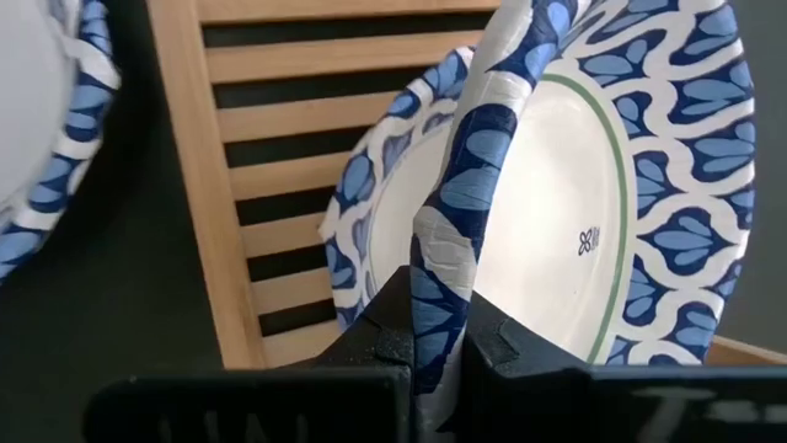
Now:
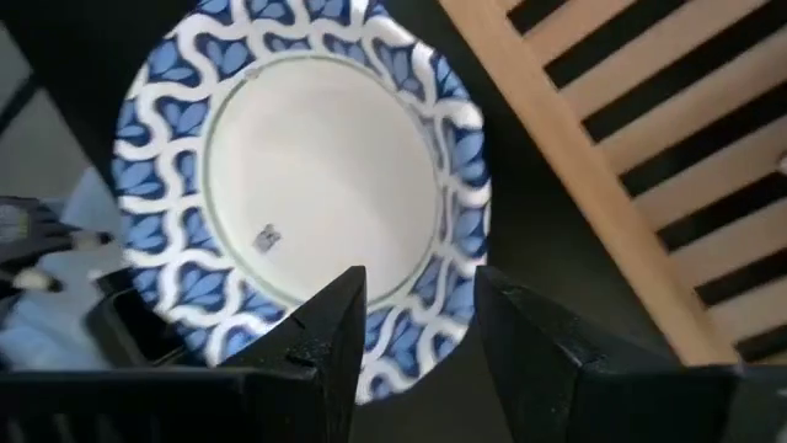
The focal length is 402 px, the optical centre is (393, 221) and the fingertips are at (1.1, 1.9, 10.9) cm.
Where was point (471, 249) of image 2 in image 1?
[36, 198]
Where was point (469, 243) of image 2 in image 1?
[37, 192]
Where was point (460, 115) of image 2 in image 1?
[91, 61]
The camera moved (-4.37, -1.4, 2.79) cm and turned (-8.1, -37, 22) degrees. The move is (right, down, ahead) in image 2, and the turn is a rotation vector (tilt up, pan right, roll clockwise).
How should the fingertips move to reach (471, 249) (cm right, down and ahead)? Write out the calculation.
Same point in image 1: (36, 198)
Lens distortion: small
Without the rotation = (36, 198) rotated by (8.1, 37, -22) degrees = (359, 212)
Parallax in x = 359 - 471 = -112 px
Pixels from centre = 359 - 393 = -34 px
Depth = (focal length * move right - pixels from centre * move ahead) / parallax = (402 * (-4.37) - (-34) * 2.79) / (-112) = (-1756.74 - (-94.86)) / (-112) = -1661.88 / (-112) = 14.8 cm
Right of the camera = (x - centre x) * depth / focal length = (471 - 393) * 14.8 / 402 = 2.9 cm
Down from the camera = (y - centre y) * depth / focal length = (249 - 221) * 14.8 / 402 = 1.0 cm
Offset = (right, down, depth) - fingertips = (2.9, 1.0, 14.8) - (1.1, 1.9, 10.9) = (1.8, -0.9, 3.9) cm
Between the fingers? no
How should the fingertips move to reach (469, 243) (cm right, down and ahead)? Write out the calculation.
Same point in image 1: (37, 192)
Lens distortion: small
Without the rotation = (37, 192) rotated by (8.1, 37, -22) degrees = (358, 208)
Parallax in x = 358 - 469 = -111 px
Pixels from centre = 358 - 393 = -35 px
Depth = (focal length * move right - pixels from centre * move ahead) / parallax = (402 * (-4.37) - (-35) * 2.79) / (-111) = (-1756.74 - (-97.65)) / (-111) = -1659.09 / (-111) = 14.9 cm
Right of the camera = (x - centre x) * depth / focal length = (469 - 393) * 14.9 / 402 = 2.8 cm
Down from the camera = (y - centre y) * depth / focal length = (243 - 221) * 14.9 / 402 = 0.8 cm
Offset = (right, down, depth) - fingertips = (2.8, 0.8, 14.9) - (1.1, 1.9, 10.9) = (1.7, -1.1, 4.0) cm
Between the fingers? no
